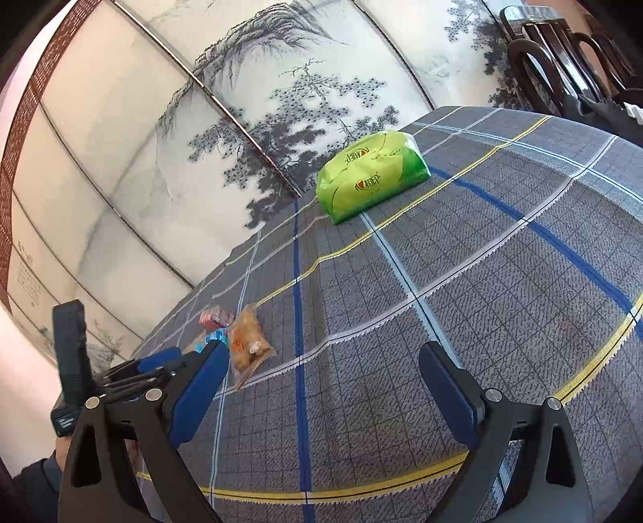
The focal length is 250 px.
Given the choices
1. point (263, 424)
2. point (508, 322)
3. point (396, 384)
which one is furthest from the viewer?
point (263, 424)

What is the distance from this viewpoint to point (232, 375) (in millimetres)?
232

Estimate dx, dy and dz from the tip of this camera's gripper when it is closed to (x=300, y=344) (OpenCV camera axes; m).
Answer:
(-0.020, 0.024, 0.074)

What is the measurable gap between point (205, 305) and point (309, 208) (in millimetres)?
274

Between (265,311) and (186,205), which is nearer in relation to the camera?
(265,311)

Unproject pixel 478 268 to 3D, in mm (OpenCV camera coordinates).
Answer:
(103, -3, 141)

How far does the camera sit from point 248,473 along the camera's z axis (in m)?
0.13

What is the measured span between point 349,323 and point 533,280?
0.440 feet

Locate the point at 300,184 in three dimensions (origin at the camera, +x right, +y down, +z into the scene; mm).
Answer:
(-60, -240, 640)

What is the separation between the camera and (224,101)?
48.3 cm

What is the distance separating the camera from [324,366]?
0.550ft

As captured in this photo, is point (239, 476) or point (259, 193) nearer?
point (239, 476)

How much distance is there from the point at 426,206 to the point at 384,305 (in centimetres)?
11.4

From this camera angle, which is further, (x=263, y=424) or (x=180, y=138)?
(x=180, y=138)

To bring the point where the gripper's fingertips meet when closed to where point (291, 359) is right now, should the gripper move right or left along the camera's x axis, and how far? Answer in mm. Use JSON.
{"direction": "left", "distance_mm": 28}

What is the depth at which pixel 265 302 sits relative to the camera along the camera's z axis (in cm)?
29.3

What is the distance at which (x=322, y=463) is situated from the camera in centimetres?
11.4

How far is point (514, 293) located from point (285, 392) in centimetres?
17.4

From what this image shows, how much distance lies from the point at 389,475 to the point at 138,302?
107.3cm

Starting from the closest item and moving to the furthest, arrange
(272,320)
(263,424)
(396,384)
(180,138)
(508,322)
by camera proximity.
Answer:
(508,322)
(396,384)
(263,424)
(272,320)
(180,138)

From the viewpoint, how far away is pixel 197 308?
471 millimetres

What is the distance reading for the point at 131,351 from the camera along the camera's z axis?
103.1cm

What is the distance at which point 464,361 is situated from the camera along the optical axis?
4.32 inches

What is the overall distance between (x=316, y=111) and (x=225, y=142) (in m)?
0.25

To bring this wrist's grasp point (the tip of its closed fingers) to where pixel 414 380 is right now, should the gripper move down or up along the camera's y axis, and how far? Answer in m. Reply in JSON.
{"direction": "down", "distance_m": 0.023}

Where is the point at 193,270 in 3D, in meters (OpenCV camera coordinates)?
(-0.441, -0.008, 0.761)

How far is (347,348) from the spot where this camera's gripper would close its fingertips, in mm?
45
